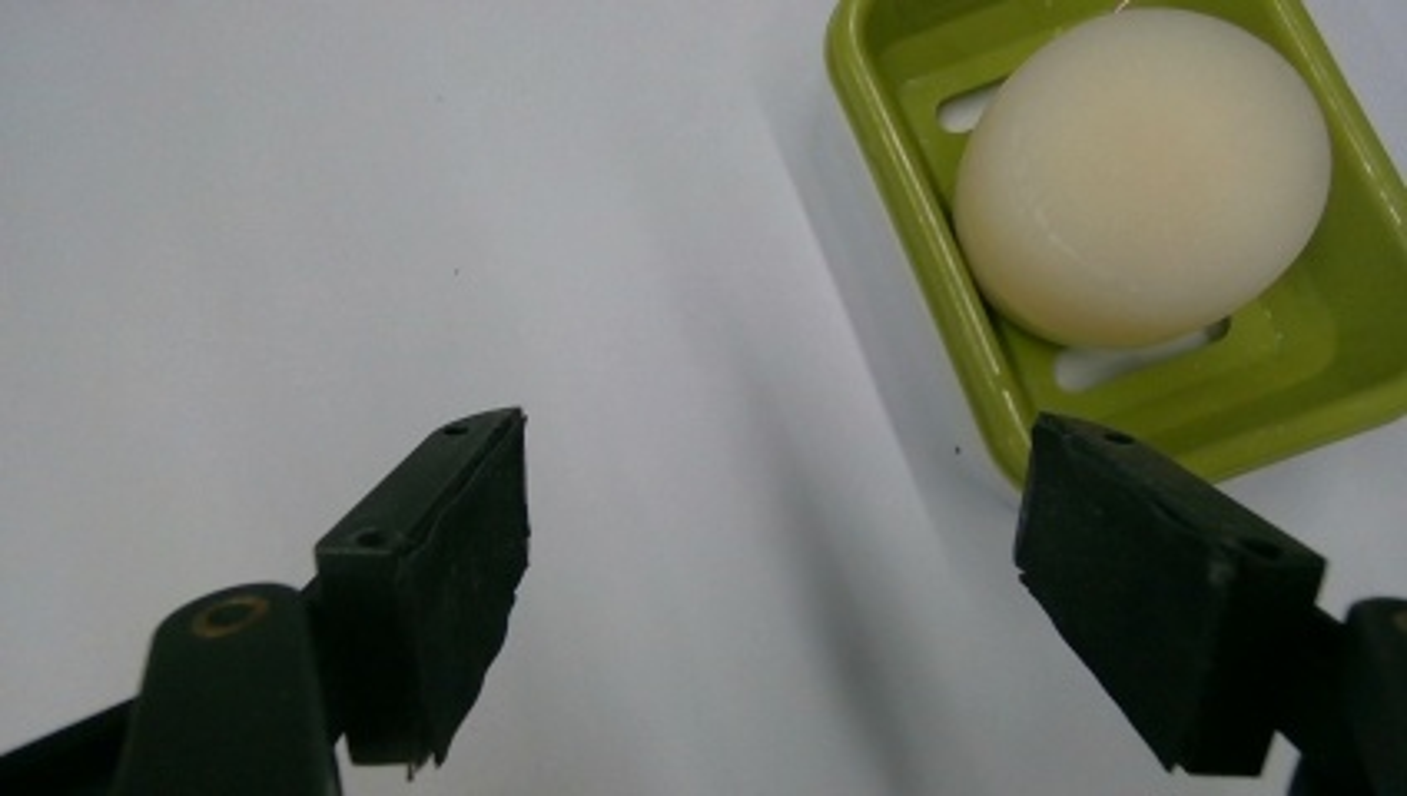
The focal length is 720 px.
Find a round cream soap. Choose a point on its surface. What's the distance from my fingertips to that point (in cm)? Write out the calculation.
Where the fingertips would meet: pixel (759, 439), depth ≈ 11.2 cm
Round cream soap: pixel (1143, 177), depth ≈ 13.7 cm
Ahead = object depth - fingertip depth = 13.7 - 11.2 = 2.5 cm
Right of the fingertips ≈ 7.6 cm
Down from the fingertips ≈ -4.9 cm
Straight-line distance = sqrt(ahead^2 + right^2 + down^2) = sqrt(2.5^2 + 7.6^2 + (-4.9)^2) = 9.4 cm
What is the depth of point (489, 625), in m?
0.079
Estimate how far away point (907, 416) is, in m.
0.180
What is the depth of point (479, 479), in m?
0.078
